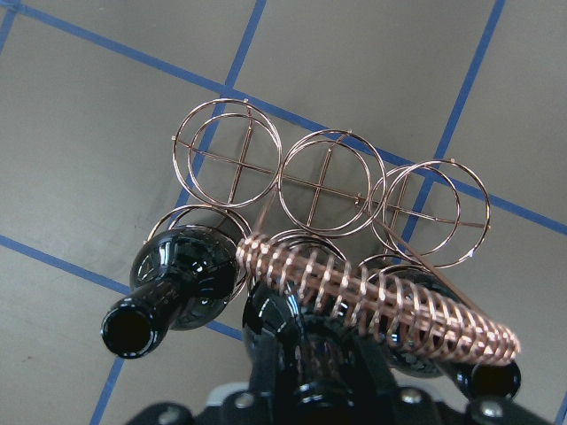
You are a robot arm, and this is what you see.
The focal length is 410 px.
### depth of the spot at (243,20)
43.3 centimetres

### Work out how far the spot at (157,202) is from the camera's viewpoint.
44.1 centimetres

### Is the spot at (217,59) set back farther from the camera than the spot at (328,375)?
yep

